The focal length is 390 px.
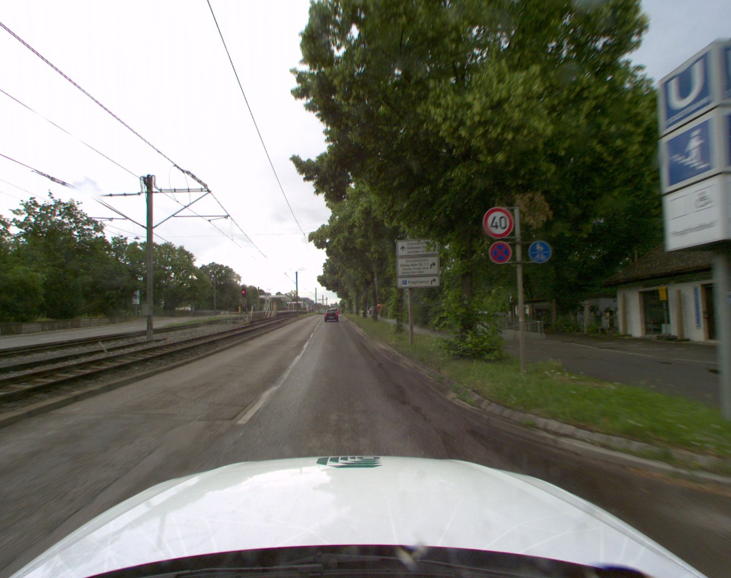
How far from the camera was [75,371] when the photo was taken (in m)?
9.45

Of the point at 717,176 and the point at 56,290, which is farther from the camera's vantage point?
the point at 56,290

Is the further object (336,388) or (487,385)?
(336,388)

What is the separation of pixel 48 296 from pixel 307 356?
37.7 metres

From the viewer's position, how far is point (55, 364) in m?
10.9

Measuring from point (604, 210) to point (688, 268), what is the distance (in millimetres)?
9525

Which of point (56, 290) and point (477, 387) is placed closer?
point (477, 387)

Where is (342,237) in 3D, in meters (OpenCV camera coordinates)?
(-1.36, -2.86, 22.11)

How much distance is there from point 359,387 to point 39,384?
7145 mm

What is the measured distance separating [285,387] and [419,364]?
385 centimetres

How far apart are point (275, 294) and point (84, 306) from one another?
3306cm

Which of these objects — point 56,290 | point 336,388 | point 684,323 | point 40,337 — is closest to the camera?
point 336,388

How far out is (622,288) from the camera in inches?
854

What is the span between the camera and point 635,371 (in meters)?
9.09

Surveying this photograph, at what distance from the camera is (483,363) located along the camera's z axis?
29.4 feet

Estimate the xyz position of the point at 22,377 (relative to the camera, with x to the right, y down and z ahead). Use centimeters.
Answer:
(-753, 191, 794)

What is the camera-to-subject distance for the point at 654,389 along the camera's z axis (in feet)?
20.2

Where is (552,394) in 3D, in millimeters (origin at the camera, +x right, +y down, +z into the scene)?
(2593, 1459, 5506)

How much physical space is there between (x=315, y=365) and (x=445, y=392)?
532 cm

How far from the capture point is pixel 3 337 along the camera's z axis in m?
22.8

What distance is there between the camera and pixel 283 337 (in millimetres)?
21885

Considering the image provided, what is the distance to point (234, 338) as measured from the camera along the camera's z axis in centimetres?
1942

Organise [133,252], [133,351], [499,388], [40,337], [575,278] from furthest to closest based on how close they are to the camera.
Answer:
[133,252]
[575,278]
[40,337]
[133,351]
[499,388]
